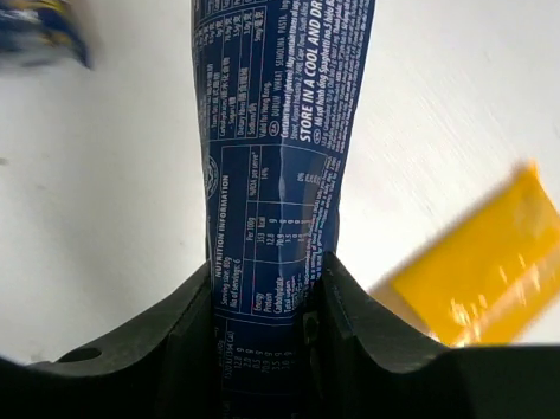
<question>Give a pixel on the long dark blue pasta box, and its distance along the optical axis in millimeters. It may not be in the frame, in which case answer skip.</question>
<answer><280, 82>, 107mm</answer>
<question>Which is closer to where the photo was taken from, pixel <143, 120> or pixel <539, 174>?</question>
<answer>pixel <143, 120></answer>
